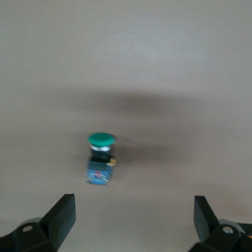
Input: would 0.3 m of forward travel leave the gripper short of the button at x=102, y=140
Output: No
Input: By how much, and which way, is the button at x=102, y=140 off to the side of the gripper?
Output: Just about 61 mm left.
